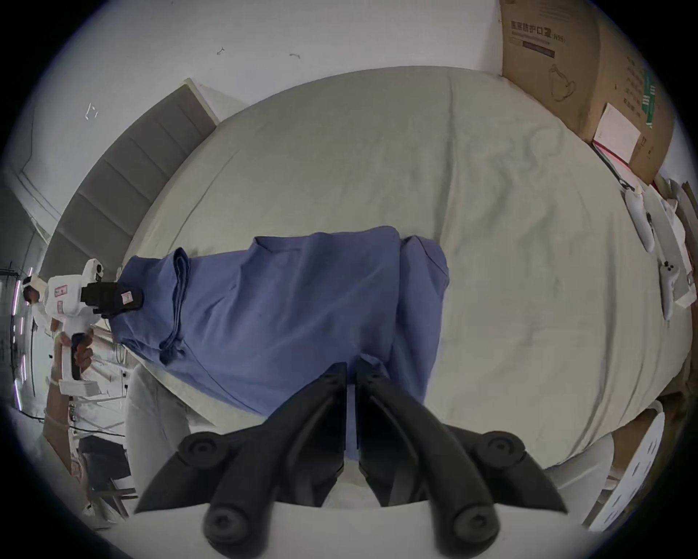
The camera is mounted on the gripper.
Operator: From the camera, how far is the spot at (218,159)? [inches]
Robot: 17.4 in.
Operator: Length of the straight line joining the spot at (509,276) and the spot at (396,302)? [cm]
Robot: 11.0 cm.
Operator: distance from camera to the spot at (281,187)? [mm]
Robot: 277 mm.
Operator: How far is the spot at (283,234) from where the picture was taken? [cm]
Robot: 23.4 cm.
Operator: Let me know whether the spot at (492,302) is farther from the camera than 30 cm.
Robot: No.
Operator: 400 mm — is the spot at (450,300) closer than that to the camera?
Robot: Yes.
